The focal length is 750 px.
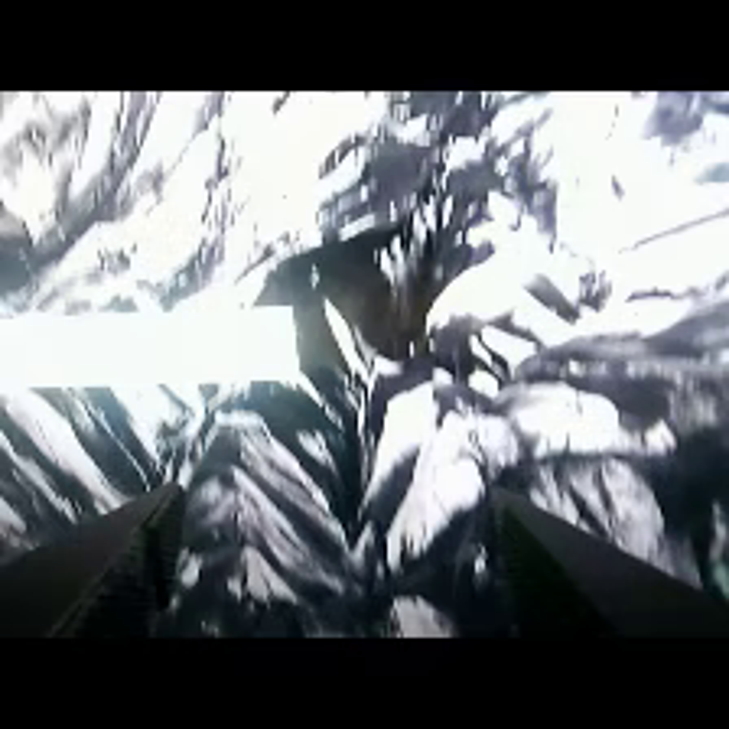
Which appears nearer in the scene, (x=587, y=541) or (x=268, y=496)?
(x=587, y=541)

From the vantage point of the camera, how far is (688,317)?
0.875 ft

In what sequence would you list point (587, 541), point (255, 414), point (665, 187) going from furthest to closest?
point (255, 414) → point (665, 187) → point (587, 541)

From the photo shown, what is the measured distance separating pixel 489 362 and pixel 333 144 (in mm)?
99

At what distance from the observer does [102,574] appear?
11.8cm

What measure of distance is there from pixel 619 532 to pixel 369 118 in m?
0.184

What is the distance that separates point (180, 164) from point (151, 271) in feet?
0.141

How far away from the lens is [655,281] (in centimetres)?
26.5

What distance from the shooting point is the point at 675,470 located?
0.284 metres

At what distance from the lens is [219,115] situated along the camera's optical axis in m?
0.272

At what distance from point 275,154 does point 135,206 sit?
0.059 metres

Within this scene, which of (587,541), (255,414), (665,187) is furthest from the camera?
(255,414)

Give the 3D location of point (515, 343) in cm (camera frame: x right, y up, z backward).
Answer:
(7.4, 2.3, -27.9)

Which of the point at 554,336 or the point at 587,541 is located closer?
the point at 587,541

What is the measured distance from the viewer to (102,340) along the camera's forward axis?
0.309 meters

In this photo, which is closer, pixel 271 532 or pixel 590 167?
pixel 590 167

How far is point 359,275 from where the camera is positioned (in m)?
0.282

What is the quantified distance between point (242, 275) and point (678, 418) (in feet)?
0.566

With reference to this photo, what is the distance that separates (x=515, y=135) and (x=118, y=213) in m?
0.150

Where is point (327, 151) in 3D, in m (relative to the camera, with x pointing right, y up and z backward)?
(0.003, 0.092, -0.270)

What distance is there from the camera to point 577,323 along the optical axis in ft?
0.898

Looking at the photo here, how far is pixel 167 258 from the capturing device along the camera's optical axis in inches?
11.54

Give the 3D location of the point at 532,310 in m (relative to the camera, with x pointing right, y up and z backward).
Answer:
(0.079, 0.035, -0.275)
